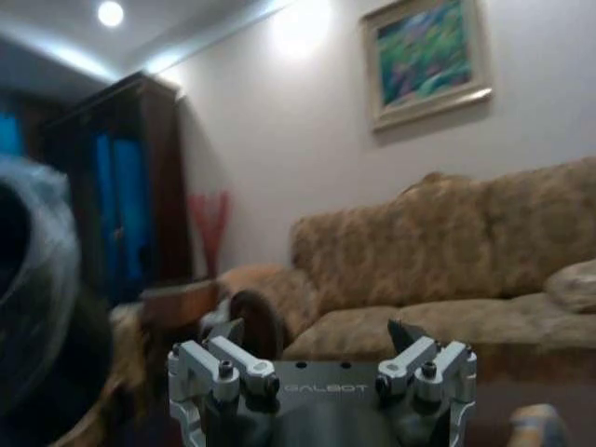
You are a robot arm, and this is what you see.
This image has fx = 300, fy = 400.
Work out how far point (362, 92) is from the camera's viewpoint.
2.30 metres.
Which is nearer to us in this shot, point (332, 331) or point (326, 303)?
That's point (332, 331).
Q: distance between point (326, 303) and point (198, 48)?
The distance is about 2.18 metres.
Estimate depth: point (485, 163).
I'd estimate 2.00 metres.
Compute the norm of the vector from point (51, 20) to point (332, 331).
3.10 metres or so.
